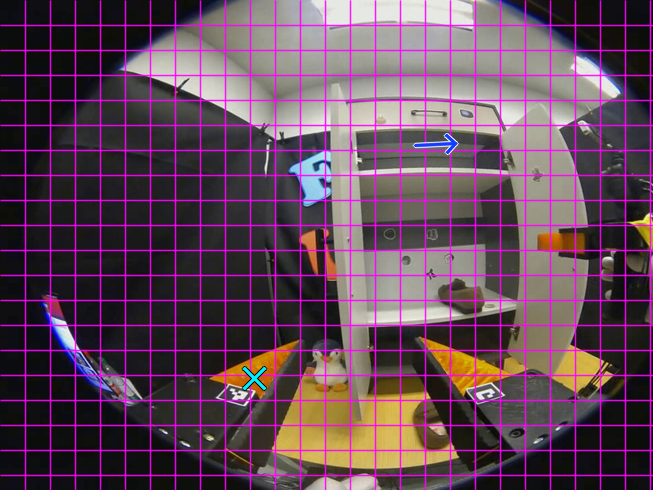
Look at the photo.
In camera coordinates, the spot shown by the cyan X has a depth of nine centimetres.
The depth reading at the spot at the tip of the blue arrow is fifty-four centimetres.
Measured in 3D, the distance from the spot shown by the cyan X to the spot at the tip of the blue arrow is seventy-eight centimetres.
